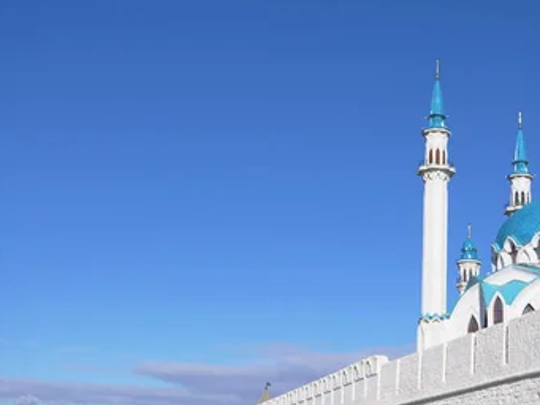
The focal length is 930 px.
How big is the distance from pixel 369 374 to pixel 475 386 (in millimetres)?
7577

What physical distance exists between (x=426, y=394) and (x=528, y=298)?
692 inches

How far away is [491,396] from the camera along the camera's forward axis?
61.7ft

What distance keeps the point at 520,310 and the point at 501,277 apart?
2.14 meters

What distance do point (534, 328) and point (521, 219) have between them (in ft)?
85.1

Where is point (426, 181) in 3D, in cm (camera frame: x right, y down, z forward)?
(683, -93, 4004)

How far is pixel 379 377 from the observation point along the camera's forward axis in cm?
2595

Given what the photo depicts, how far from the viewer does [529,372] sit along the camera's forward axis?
17241mm

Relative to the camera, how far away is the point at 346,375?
96.4 feet

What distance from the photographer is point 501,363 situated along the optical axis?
1853cm

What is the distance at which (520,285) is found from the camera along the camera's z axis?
38644mm

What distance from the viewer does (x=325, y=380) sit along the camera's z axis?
31717 mm

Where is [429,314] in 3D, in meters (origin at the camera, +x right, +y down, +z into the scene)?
(6.64, 4.64, 38.16)

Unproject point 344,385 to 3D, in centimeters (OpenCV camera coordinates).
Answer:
(237, 582, 2942)

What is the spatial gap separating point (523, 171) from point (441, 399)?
104 feet

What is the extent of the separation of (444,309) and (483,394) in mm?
19304

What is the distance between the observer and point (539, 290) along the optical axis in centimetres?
3825

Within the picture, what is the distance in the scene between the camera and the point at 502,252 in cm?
4254
